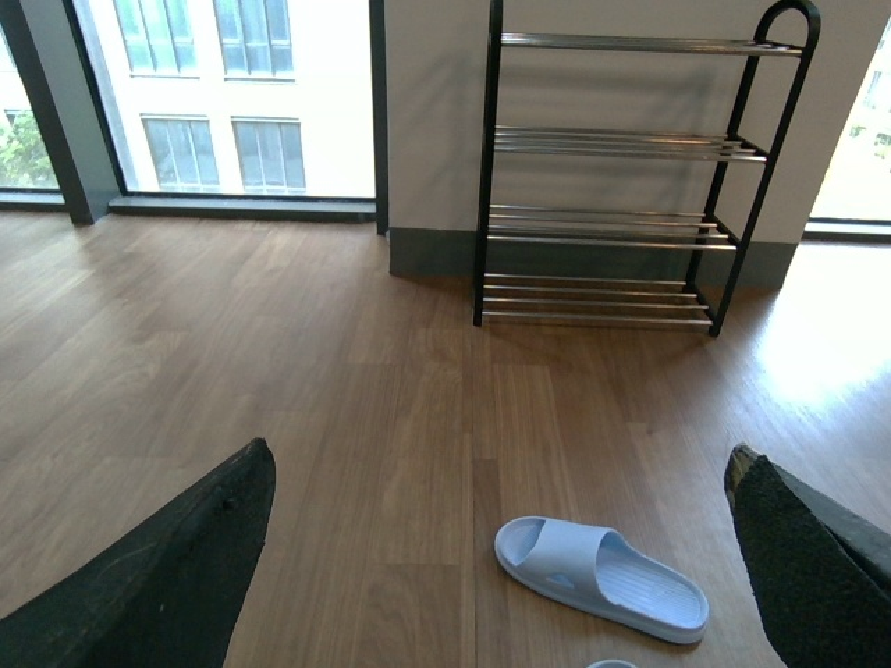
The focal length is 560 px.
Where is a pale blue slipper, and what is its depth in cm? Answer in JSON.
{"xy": [582, 567], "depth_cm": 59.9}
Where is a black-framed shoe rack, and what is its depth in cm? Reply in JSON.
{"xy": [521, 295], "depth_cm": 121.3}
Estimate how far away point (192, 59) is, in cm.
158.3
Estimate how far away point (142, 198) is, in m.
1.710
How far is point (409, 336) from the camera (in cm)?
110.4
